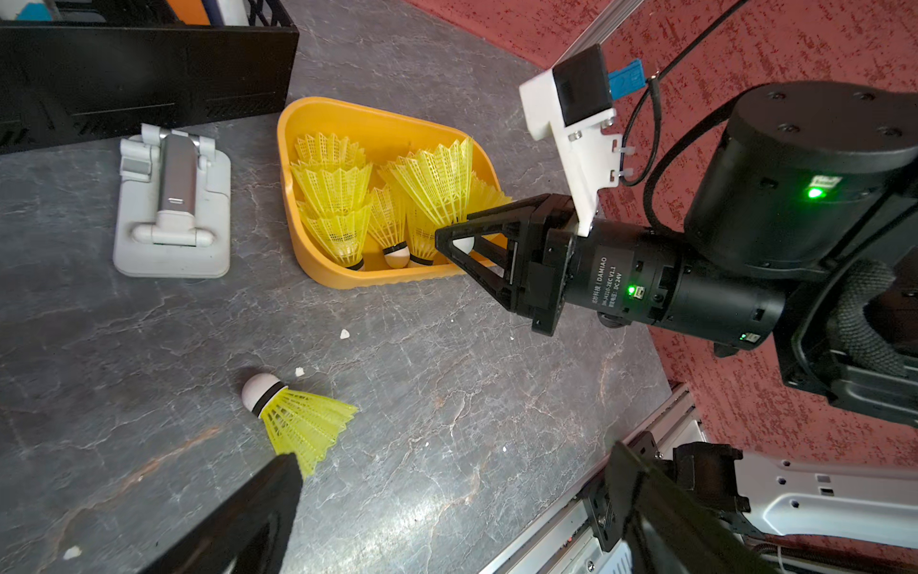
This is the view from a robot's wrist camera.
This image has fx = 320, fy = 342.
In an image editor, if I drag the yellow shuttlecock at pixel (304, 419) horizontally until it overlaps the gripper, which direction, right or left, do I drag?
Right.
If the yellow shuttlecock were slid straight up to the top edge of the photo, would it still be in the right half?
No.
